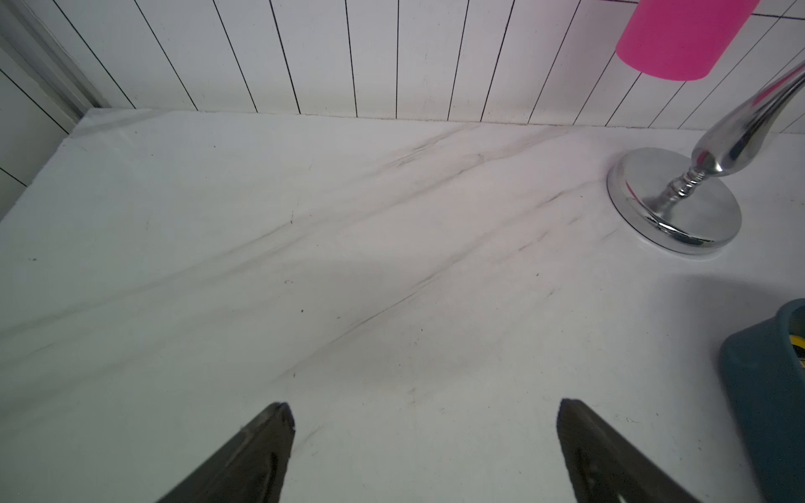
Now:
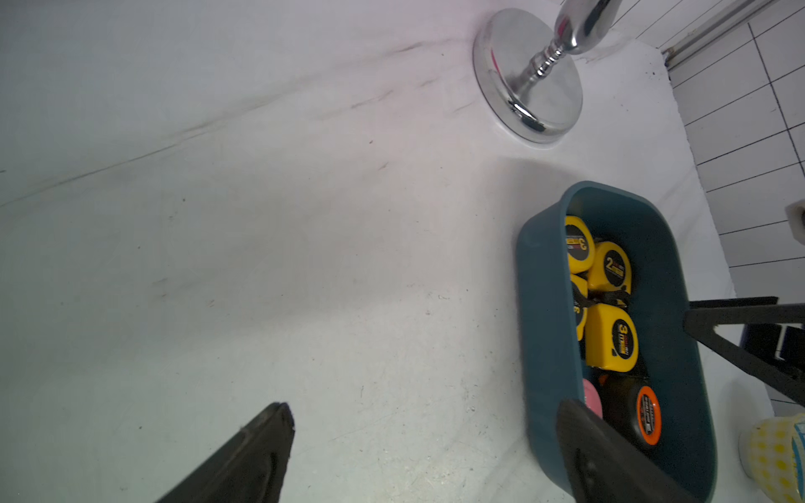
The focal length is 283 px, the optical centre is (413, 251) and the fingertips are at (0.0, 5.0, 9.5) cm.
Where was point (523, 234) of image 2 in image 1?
[727, 352]
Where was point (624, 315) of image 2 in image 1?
out of view
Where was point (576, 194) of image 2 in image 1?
[793, 313]
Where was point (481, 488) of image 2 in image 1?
out of view
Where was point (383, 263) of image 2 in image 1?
[566, 381]
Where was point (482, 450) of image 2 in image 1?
out of view
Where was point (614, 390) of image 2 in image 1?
out of view
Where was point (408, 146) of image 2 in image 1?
[568, 274]
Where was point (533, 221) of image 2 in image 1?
[737, 340]
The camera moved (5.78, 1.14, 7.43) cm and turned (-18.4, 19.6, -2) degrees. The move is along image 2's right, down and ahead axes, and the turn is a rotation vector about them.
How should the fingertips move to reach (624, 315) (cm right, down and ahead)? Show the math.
In image 1: out of view, so can't triangulate
Depth ≈ 26.5 cm
Right of the camera ≈ 19.8 cm
Down from the camera ≈ 5.6 cm
From the fingertips = (right, down, depth) − fingertips = (19.8, 5.6, 26.5) − (0.0, 5.0, 9.5) = (19.8, 0.6, 17.0) cm
Would closing now pinch that exact spot? no
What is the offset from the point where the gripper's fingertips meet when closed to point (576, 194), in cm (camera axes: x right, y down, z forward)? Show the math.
In image 1: (793, 313)
Lens distortion: small, but non-square pixels can throw off triangulation
Depth ≈ 23.6 cm
Right of the camera ≈ 13.6 cm
Down from the camera ≈ -4.5 cm
From the fingertips = (right, down, depth) − fingertips = (13.6, -4.5, 23.6) − (0.0, 5.0, 9.5) = (13.6, -9.5, 14.1) cm
Would closing now pinch that exact spot? no
